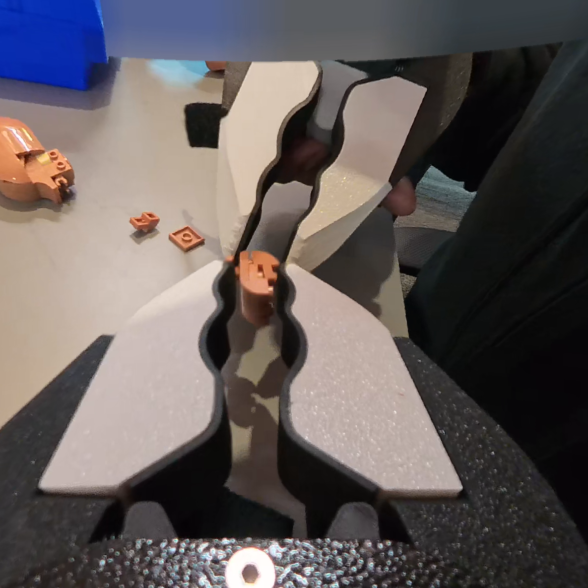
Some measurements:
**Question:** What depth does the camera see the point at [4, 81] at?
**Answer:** 29.7 cm.

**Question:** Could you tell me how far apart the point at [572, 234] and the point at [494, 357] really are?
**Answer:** 6.3 cm.

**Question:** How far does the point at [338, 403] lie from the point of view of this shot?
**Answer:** 7.8 cm.

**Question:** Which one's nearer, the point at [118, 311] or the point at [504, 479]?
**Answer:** The point at [504, 479].

